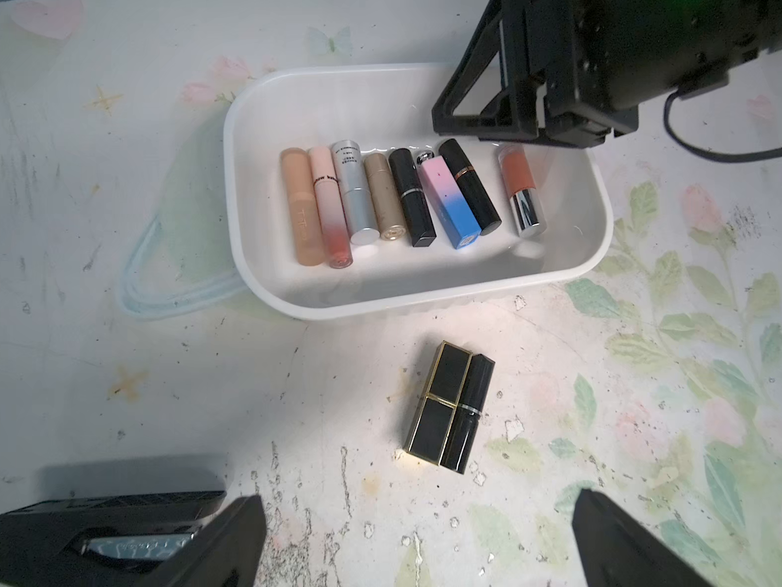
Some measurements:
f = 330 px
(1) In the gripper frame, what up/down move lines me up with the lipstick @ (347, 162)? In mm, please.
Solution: It's 67 mm up in the gripper's frame.
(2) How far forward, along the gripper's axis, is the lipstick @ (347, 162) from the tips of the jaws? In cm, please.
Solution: The lipstick @ (347, 162): 21.7 cm.
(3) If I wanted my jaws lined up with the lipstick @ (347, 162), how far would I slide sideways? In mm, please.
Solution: 55 mm left, roughly.
